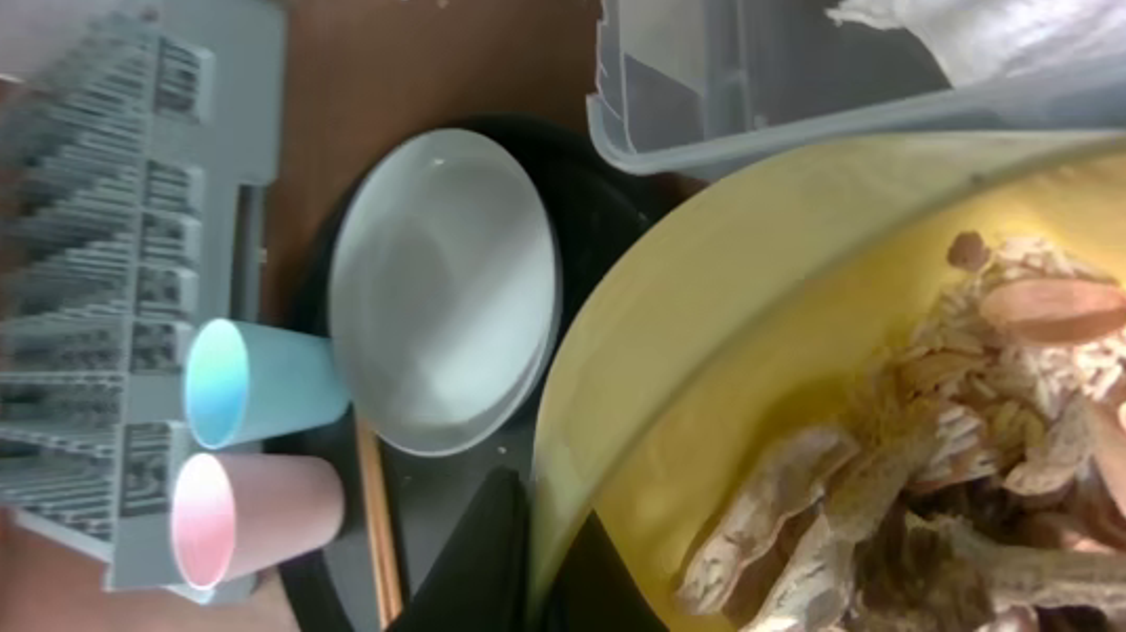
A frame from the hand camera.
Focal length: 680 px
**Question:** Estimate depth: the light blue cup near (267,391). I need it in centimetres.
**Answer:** I'd say 40.2 cm.

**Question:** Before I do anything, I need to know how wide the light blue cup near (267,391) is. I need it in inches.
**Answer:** About 3.7 in.

